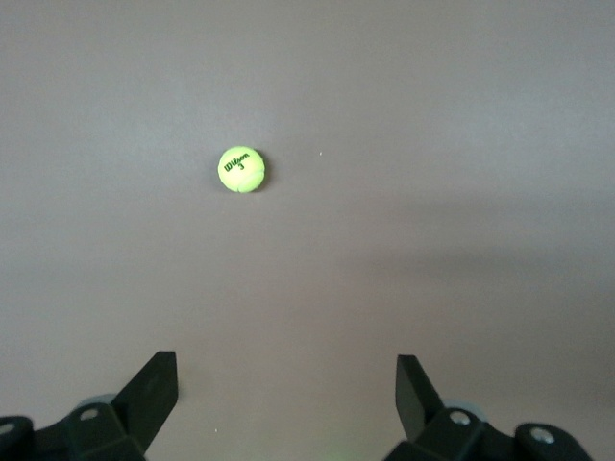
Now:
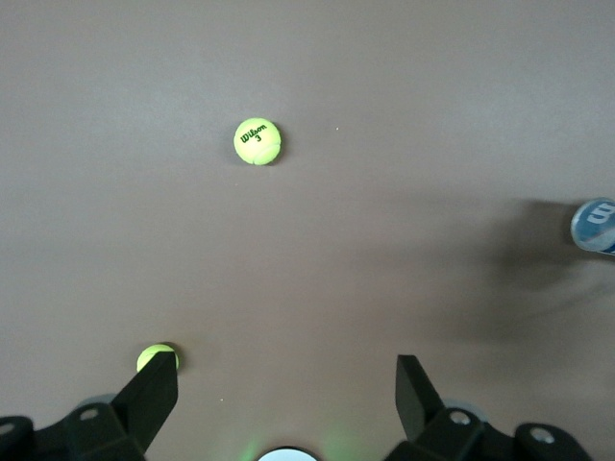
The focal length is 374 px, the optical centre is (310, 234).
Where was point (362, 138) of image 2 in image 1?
[346, 162]
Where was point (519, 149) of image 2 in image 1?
[502, 166]
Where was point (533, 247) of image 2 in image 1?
[523, 263]
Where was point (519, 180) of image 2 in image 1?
[504, 197]
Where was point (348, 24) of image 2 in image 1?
[326, 52]
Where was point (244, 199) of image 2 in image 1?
[231, 226]
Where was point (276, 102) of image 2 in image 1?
[259, 130]
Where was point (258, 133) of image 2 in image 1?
[240, 162]
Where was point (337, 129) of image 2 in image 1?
[320, 154]
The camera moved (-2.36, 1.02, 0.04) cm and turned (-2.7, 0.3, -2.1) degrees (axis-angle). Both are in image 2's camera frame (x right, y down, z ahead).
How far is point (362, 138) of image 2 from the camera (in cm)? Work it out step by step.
In image 1: (346, 162)
Lens distortion: small
With the camera's turn undone = (346, 162) rotated by (2.7, -0.3, 2.1) degrees = (347, 145)
Shift in x = 347 - 362 = -15 px
Pixels from centre = 347 - 310 = 37 px
Depth = (focal length * move right - pixels from centre * move ahead) / shift = (374 * (-2.36) - 37 * 0.04) / (-15) = (-882.64 - 1.48) / (-15) = -884.12 / (-15) = 58.9 cm
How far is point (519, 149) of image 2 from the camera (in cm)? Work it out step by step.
In image 1: (502, 166)
Lens distortion: small
With the camera's turn undone = (502, 166) rotated by (2.7, -0.3, 2.1) degrees = (504, 155)
Shift in x = 504 - 519 = -15 px
Pixels from centre = 504 - 310 = 194 px
Depth = (focal length * move right - pixels from centre * move ahead) / shift = (374 * (-2.36) - 194 * 0.04) / (-15) = (-882.64 - 7.76) / (-15) = -890.4 / (-15) = 59.4 cm
